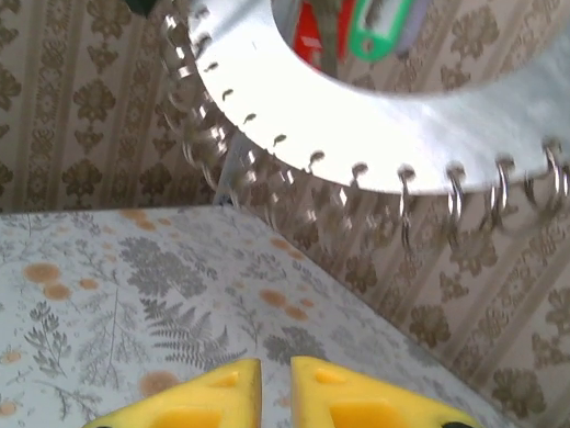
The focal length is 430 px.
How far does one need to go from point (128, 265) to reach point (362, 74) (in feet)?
1.610

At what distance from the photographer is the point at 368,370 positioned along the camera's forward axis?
1.818ft

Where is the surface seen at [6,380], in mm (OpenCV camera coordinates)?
(-247, 147, 367)

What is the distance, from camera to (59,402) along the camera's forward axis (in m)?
0.367

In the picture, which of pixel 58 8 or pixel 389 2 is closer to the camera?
pixel 389 2

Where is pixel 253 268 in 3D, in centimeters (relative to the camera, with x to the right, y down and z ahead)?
(-5.0, 8.7, 68.6)

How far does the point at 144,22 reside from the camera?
66.8 cm

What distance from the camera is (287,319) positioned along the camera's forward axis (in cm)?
59.3

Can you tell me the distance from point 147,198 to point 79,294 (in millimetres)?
366

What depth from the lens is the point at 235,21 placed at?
0.433 feet

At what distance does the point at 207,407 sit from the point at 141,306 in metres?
0.480

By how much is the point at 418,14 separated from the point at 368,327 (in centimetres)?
53.9

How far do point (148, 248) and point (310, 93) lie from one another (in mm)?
563

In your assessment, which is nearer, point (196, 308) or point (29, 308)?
point (29, 308)

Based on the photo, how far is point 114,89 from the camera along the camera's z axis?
69.0 cm

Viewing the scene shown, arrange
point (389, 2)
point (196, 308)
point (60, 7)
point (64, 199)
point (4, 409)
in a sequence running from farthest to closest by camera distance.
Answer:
point (64, 199)
point (60, 7)
point (196, 308)
point (4, 409)
point (389, 2)

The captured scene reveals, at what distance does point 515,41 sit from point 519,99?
564 millimetres

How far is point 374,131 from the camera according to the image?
0.363 feet

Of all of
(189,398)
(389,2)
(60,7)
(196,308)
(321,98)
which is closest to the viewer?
(189,398)

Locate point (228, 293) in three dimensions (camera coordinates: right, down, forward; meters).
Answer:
(-0.080, 0.112, 0.600)

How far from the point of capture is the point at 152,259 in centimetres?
61.3

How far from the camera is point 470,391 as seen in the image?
589 millimetres

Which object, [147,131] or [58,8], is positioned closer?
[58,8]
